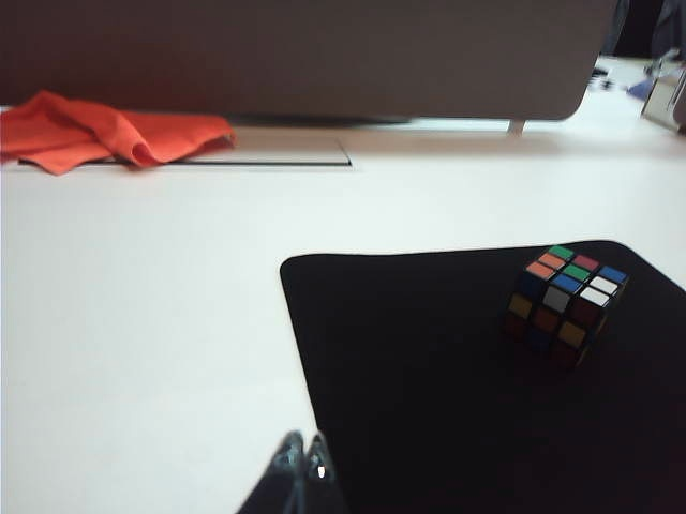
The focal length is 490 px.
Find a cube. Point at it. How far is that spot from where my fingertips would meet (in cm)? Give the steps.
Where the fingertips would meet: at (304, 453), depth ~ 9.5 cm
Cube: at (563, 299), depth ~ 32.8 cm
Ahead = object depth - fingertip depth = 32.8 - 9.5 = 23.3 cm
Right of the fingertips ~ 15.1 cm
Down from the fingertips ~ -1.0 cm
Straight-line distance = sqrt(ahead**2 + right**2 + down**2) = sqrt(23.3**2 + 15.1**2 + (-1.0)**2) = 27.8 cm
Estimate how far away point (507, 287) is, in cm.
42.4
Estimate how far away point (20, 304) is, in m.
0.35
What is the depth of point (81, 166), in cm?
53.9
